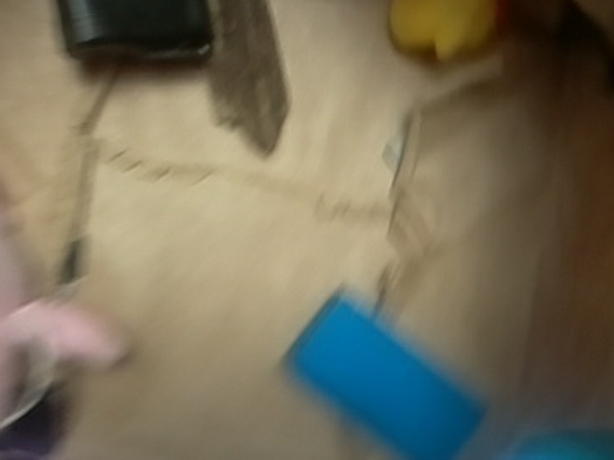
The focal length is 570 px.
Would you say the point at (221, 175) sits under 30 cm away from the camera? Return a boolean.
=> True
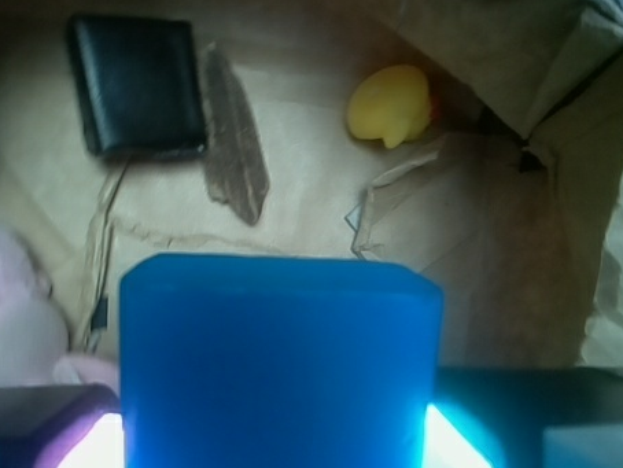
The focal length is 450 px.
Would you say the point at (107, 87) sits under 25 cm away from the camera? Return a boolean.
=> True
